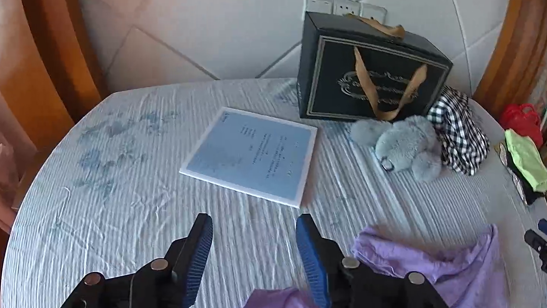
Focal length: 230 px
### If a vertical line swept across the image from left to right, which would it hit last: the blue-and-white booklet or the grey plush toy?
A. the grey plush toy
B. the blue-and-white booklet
A

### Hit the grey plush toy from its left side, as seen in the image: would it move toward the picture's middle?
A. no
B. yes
A

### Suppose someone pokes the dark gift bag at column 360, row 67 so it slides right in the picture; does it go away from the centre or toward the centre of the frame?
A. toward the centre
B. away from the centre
B

